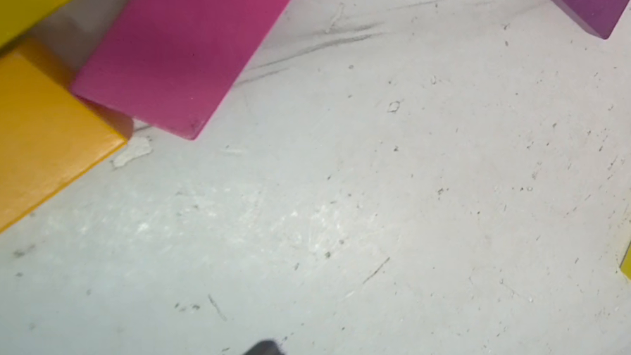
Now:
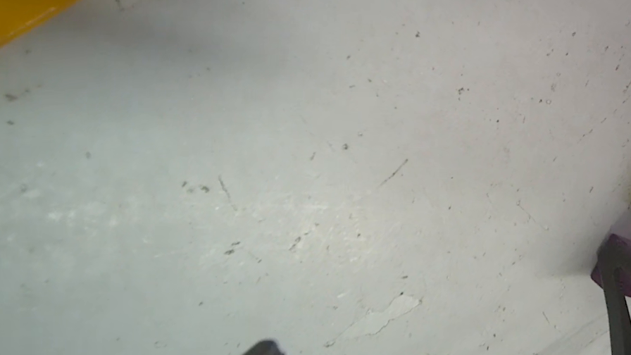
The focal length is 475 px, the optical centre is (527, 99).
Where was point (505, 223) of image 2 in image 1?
[488, 301]
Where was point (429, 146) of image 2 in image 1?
[410, 243]
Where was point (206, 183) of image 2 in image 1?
[197, 302]
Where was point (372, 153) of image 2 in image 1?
[354, 257]
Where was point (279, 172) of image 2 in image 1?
[265, 284]
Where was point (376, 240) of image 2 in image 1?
[360, 331]
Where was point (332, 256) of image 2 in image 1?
[318, 350]
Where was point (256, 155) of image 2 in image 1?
[243, 272]
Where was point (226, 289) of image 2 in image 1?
out of view
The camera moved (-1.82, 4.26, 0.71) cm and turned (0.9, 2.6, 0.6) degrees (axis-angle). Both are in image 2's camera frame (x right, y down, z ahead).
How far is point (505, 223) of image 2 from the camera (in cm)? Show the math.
In image 1: (488, 301)
Lens distortion: small, but non-square pixels can throw off triangulation
Depth by eye ≈ 22.8 cm
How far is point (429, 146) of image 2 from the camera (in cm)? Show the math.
In image 1: (410, 243)
Lens distortion: small, but non-square pixels can throw off triangulation
Depth by eye ≈ 18.8 cm
